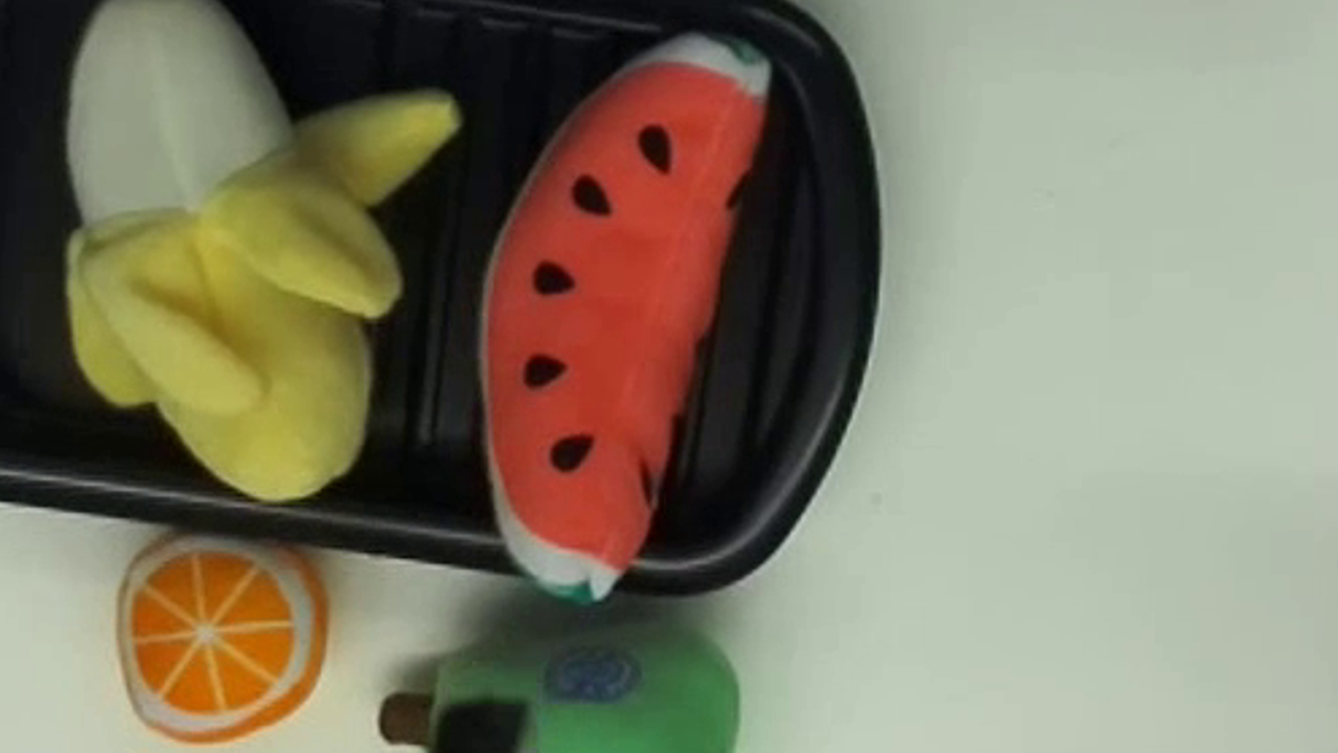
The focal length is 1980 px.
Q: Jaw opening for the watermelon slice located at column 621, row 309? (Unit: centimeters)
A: 5.5cm wide.
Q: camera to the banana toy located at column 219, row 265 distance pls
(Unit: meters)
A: The banana toy located at column 219, row 265 sits about 0.467m away.
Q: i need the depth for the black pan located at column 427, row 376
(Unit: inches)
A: 20.5in.
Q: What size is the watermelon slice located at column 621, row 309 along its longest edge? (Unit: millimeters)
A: 129mm.
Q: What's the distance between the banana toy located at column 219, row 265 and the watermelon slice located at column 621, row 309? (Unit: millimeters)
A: I get 95mm.
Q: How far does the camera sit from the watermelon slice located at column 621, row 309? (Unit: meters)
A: Roughly 0.468m from the viewpoint.
